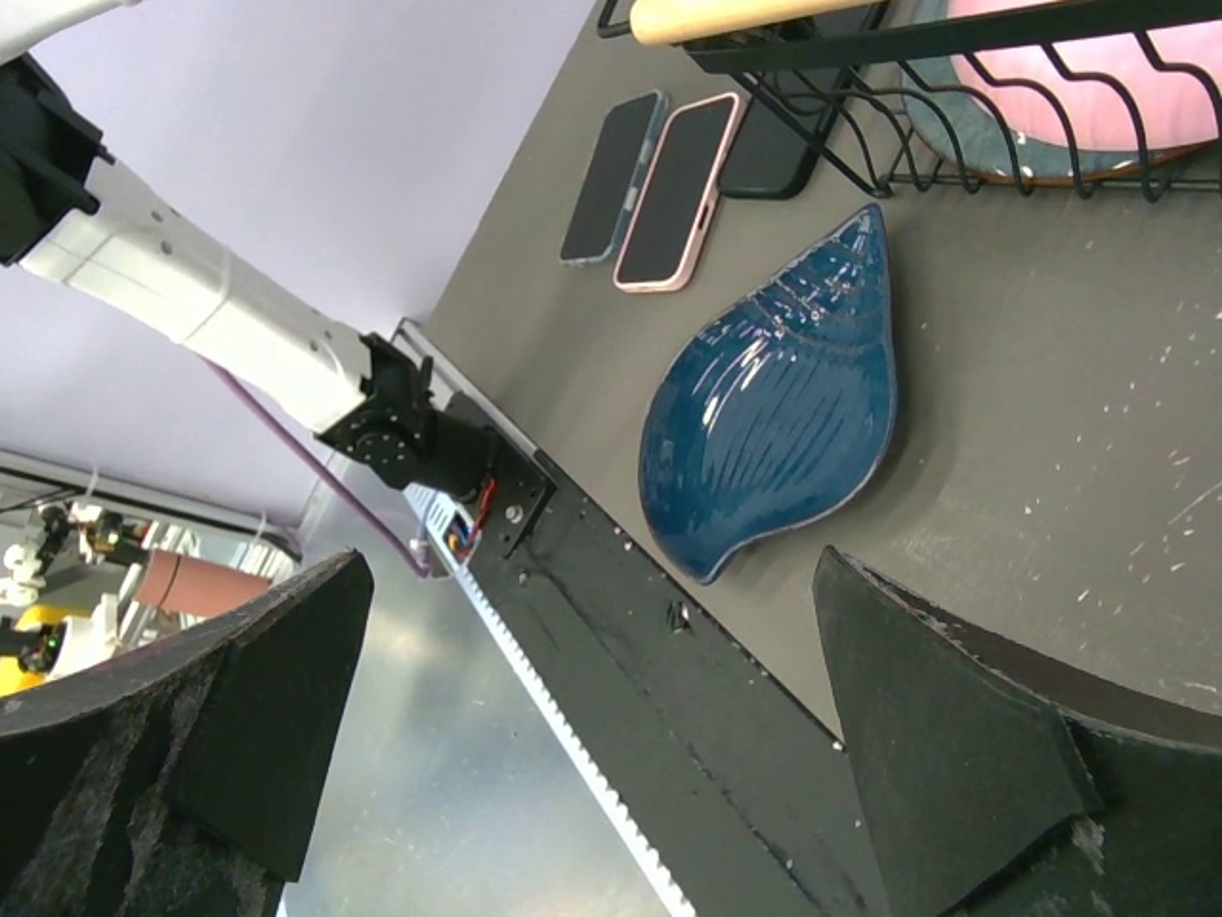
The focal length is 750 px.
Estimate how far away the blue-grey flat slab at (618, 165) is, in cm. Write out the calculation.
Real size ≈ 15.1 cm
Edge pixels: (586, 262), (643, 95)
Apparent size = √((643 − 586)² + (262 − 95)²) = 176 px
Distance = focal length × real size / apparent size = 750 × 15.1 / 176 = 64.3 cm
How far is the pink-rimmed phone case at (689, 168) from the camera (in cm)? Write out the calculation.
Real size ≈ 15.9 cm
Edge pixels: (646, 293), (715, 94)
Apparent size = √((715 − 646)² + (293 − 94)²) = 211 px
Distance = focal length × real size / apparent size = 750 × 15.9 / 211 = 56.5 cm
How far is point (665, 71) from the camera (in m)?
0.625
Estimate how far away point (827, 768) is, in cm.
34.7
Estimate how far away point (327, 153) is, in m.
0.747
